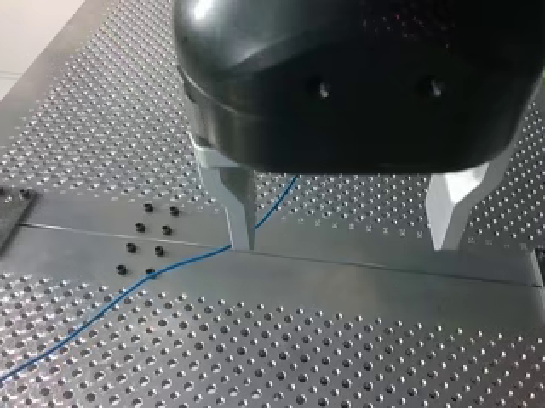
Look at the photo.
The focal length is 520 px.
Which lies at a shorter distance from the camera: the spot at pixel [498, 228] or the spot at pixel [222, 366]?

spot at pixel [222, 366]

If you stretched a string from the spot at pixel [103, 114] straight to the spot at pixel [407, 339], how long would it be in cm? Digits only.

50.1

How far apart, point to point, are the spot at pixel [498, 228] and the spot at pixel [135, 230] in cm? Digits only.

42.1

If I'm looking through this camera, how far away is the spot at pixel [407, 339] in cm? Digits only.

49.6

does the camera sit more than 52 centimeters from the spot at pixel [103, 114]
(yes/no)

yes

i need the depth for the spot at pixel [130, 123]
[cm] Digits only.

71.9

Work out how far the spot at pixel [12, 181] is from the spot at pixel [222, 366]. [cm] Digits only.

35.2

